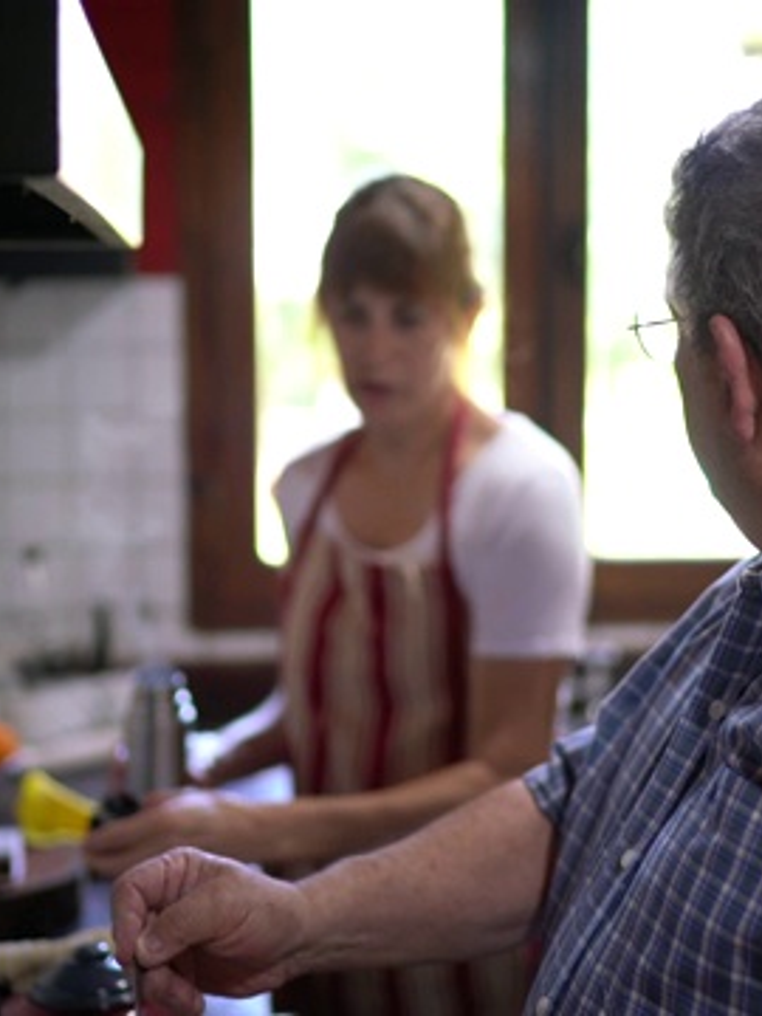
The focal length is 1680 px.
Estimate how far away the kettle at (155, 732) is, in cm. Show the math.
Opposite edges: (164, 664), (145, 800)
Actual span ≈ 15.3 cm
Span in pixels = √((164 − 145)² + (800 − 664)²) = 137 px
Depth = focal length × actual span / span in pixels = 1680 × 15.3 / 137 = 187.6 cm
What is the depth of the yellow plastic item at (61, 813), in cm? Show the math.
Opposite edges: (15, 808), (98, 808)
Actual span ≈ 10.0 cm
Span in pixels = 98 − 15 = 83 px
Depth = focal length × actual span / span in pixels = 1680 × 10.0 / 83 = 202.4 cm
